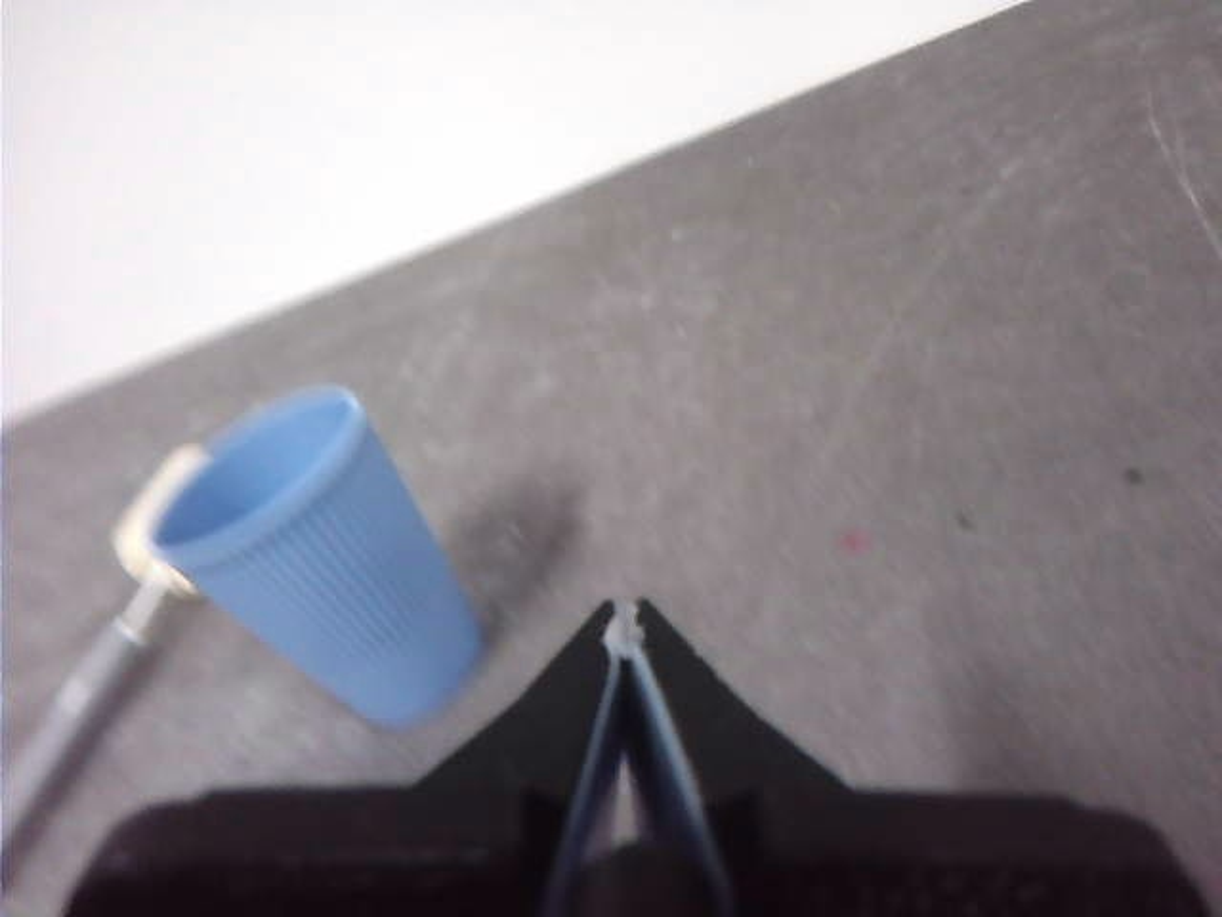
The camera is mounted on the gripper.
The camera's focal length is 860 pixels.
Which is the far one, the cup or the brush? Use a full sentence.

In this photo, of the cup and the brush, the more distant one is the brush.

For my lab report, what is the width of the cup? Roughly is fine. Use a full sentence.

Side to side, the width of the cup is about 7 cm.

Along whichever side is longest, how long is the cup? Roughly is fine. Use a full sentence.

The length of the cup is about 13 cm.

